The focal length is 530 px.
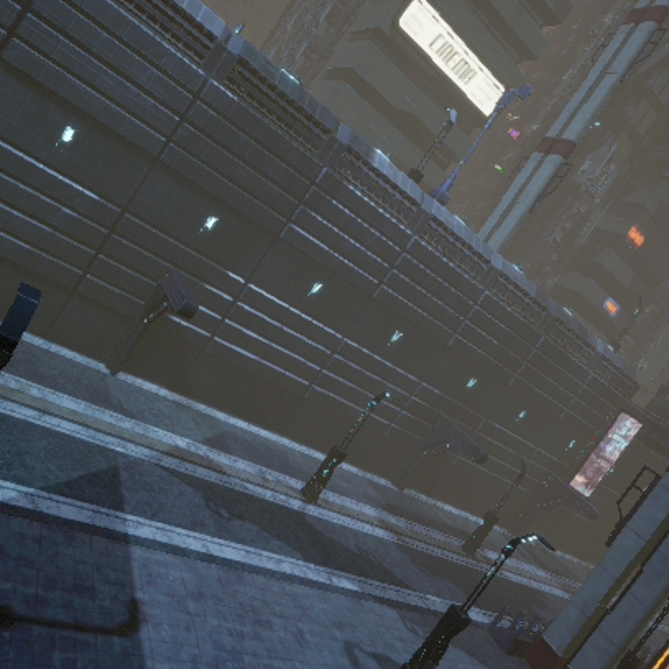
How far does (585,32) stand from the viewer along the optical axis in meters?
50.7

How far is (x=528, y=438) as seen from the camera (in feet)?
119

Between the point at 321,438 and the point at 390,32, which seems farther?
the point at 390,32

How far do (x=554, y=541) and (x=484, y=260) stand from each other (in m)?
25.1

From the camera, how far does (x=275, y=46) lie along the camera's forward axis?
127ft

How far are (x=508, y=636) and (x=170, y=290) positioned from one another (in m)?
18.5

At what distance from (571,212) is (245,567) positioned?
39.6 metres

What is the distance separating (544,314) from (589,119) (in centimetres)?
1162

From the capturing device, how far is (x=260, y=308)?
76.4ft

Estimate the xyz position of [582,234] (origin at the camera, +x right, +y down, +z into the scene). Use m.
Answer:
(22.18, -9.35, 49.18)

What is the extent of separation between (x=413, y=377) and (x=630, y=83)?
34905mm

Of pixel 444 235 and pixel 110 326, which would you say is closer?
pixel 110 326

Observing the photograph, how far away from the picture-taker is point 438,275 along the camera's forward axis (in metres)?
27.3

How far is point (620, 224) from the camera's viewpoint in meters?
47.5

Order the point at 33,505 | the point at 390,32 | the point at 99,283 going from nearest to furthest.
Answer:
the point at 33,505
the point at 99,283
the point at 390,32

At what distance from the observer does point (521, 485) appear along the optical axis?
3784cm

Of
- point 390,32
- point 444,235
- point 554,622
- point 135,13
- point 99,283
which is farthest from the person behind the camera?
point 390,32

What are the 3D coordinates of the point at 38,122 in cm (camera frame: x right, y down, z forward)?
(-1022, -732, 1653)

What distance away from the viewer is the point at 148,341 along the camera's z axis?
21814mm

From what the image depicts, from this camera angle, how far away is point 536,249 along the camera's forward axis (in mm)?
45252

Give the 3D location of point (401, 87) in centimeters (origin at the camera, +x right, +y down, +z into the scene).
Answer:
(449, -1665, 3421)

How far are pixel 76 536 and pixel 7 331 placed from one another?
6.94 m

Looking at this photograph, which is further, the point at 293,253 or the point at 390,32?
the point at 390,32
